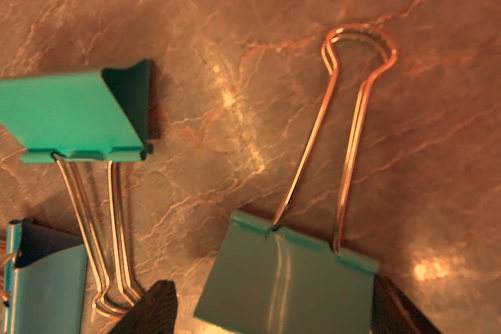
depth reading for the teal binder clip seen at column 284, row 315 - 3.3 inches
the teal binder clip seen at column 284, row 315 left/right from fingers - 0.2 inches to the right
